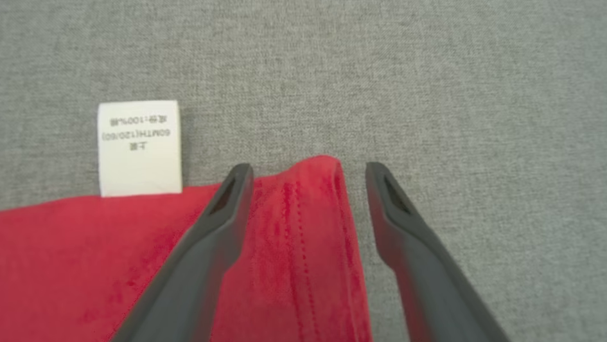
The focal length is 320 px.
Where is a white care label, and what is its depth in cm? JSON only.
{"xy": [140, 138], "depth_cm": 10.8}
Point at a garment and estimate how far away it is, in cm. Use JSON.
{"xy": [15, 283], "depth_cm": 9.9}
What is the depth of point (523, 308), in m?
0.11
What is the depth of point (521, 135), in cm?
13.5
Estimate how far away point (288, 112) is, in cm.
12.7
